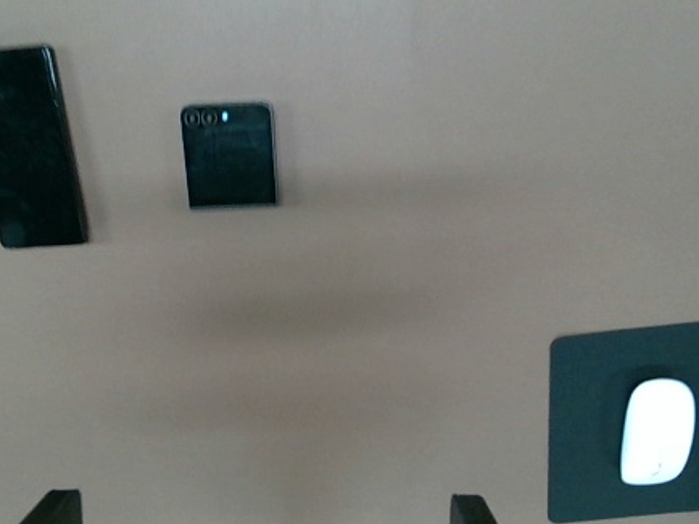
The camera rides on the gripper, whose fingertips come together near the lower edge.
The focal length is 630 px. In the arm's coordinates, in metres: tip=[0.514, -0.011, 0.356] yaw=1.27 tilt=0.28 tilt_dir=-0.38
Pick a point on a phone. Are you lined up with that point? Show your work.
Phone: pixel (15, 94)
Going straight down, the gripper lands at: (303, 183)
Offset right in the image: about -0.221 m
Offset up in the image: about 0.075 m
Image right, in the arm's axes = (cos(yaw), sin(yaw)) = (cos(1.27), sin(1.27)) = (0.296, 0.955)
Image up, in the arm's axes = (-sin(yaw), cos(yaw)) = (-0.955, 0.296)
Move = offset right * image right + offset up * image up = -0.221 * (0.296, 0.955) + 0.075 * (-0.955, 0.296) = (-0.137, -0.189) m
New position = tip + move = (0.514, -0.011) + (-0.137, -0.189) = (0.377, -0.200) m
Length of the move = sqrt((-0.137)^2 + (-0.189)^2) = 0.233 m
Lined up (within 0.02 m)? 0.233 >= 0.02, so no
